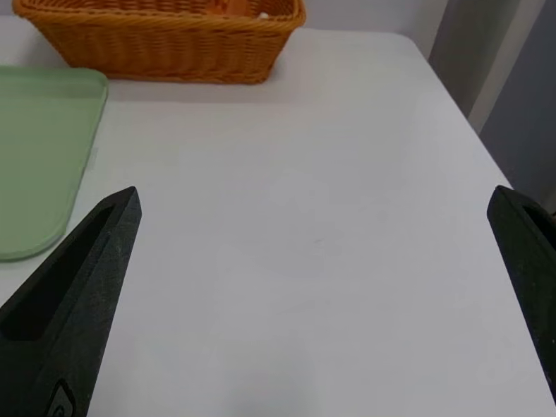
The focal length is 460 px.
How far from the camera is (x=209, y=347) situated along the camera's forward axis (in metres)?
0.30

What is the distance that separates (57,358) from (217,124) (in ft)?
1.37

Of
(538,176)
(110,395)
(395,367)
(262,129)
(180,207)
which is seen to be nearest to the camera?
(110,395)

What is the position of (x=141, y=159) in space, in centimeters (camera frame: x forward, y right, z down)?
(42.2, -12.6, -4.5)

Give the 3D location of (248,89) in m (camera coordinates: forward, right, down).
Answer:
(0.526, -0.034, -0.135)

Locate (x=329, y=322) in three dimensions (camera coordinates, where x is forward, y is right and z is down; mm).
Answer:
(318, 36, 80)

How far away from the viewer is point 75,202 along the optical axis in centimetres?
37.4

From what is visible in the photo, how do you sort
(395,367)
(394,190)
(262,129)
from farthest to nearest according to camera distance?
(262,129)
(394,190)
(395,367)

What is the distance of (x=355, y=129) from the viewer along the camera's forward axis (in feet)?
1.61

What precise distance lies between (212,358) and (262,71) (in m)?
0.34

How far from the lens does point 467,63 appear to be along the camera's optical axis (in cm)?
77.2

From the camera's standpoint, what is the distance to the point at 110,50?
481 mm

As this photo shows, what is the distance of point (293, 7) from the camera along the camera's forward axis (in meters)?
0.49

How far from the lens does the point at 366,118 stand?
509 mm

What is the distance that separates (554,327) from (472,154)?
427 mm

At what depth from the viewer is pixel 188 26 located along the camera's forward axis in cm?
45.0

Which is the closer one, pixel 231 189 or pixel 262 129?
pixel 231 189

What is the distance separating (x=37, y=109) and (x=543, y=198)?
0.91m

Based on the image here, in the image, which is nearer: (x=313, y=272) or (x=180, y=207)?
(x=313, y=272)

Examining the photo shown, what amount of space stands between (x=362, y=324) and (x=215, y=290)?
0.11 meters

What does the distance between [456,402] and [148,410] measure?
7.48 inches

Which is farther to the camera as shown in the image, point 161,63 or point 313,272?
point 161,63

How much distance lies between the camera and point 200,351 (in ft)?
0.96
